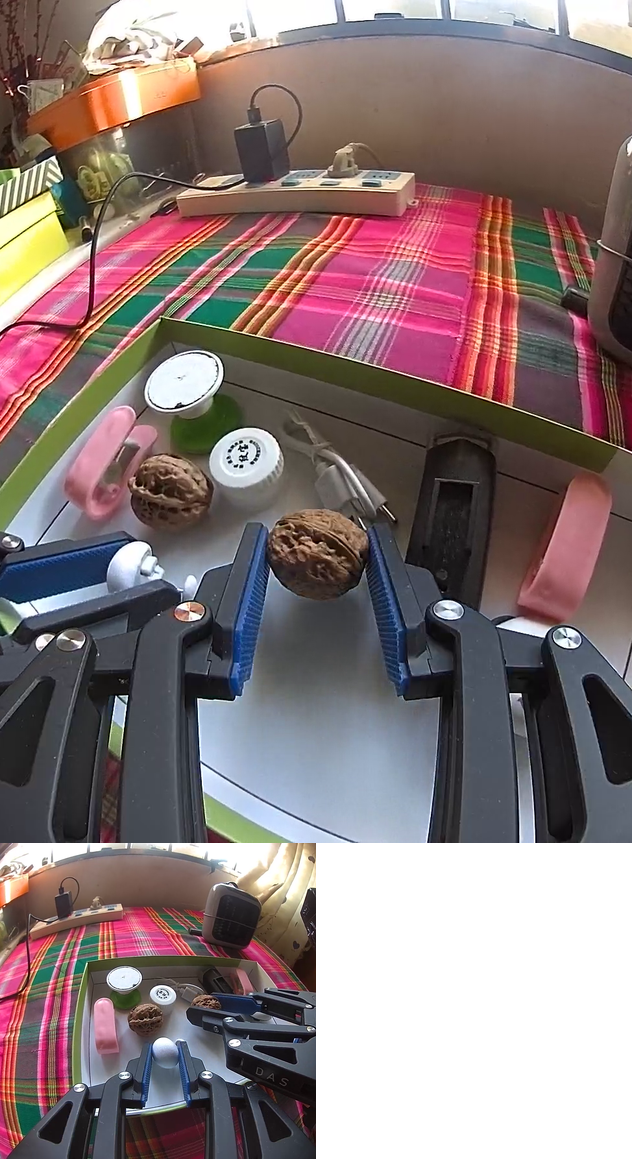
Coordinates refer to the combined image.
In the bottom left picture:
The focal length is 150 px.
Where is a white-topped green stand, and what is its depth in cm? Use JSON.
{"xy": [124, 984], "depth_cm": 13.2}
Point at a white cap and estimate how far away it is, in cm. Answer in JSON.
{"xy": [163, 995], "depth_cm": 14.8}
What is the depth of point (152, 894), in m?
0.415
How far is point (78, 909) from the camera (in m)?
0.374
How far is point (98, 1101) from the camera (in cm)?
6.3
